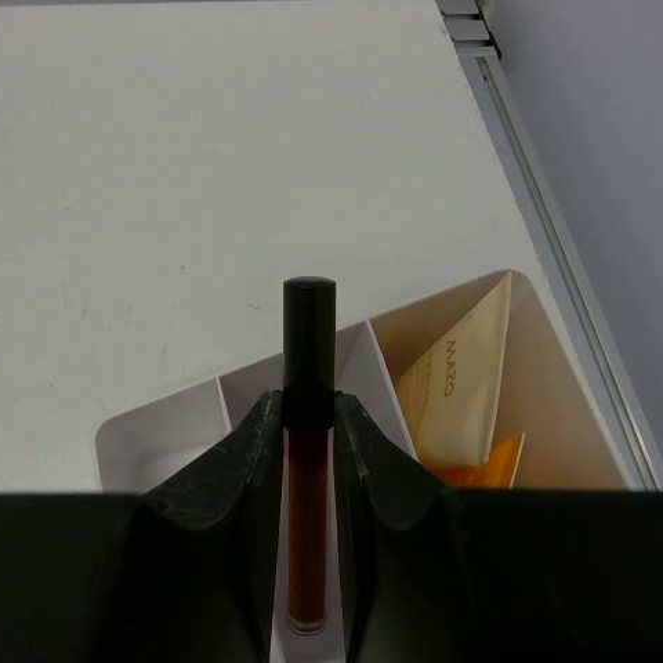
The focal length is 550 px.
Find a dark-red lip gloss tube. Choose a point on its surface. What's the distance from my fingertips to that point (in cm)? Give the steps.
Where the fingertips would meet: at (307, 405), depth ≈ 14.9 cm
Dark-red lip gloss tube: at (310, 296), depth ≈ 13.7 cm
Forward = object depth − fingertip depth = 13.7 − 14.9 = -1.2 cm
Right of the fingertips ≈ 0.1 cm
Down from the fingertips ≈ -2.9 cm
Total distance = √(forward² + right² + down²) = √((-1.2)² + 0.1² + (-2.9)²) = 3.1 cm
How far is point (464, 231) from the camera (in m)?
0.33
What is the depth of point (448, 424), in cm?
15.4
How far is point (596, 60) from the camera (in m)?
0.35
